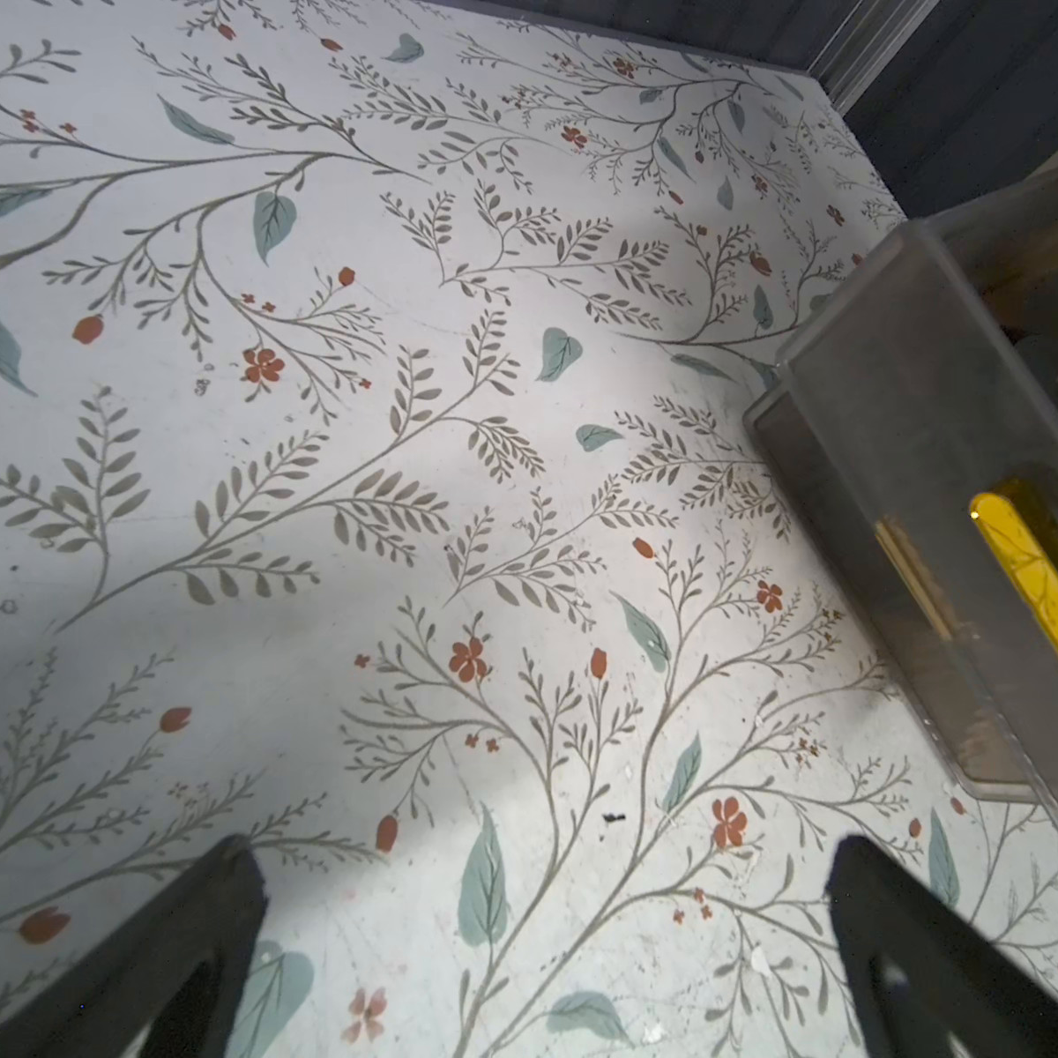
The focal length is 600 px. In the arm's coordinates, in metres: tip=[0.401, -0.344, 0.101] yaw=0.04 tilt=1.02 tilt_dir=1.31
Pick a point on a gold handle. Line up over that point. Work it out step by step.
Gold handle: at (1040, 563)
Going straight down, the gripper lands at: (413, 863)
Offset right in the image: about 0.126 m
Offset up in the image: about 0.062 m
Image right, in the arm's axes = (cos(yaw), sin(yaw)) = (cos(0.04), sin(0.04)) = (0.999, 0.040)
Image up, in the arm's axes = (-sin(yaw), cos(yaw)) = (-0.040, 0.999)
Move = offset right * image right + offset up * image up = 0.126 * (0.999, 0.040) + 0.062 * (-0.040, 0.999) = (0.123, 0.067) m
New position = tip + move = (0.401, -0.344) + (0.123, 0.067) = (0.524, -0.277) m
Distance to move = sqrt(0.123^2 + 0.067^2) = 0.140 m
Lined up before moving (within 0.02 m)? 0.140 >= 0.02, so no
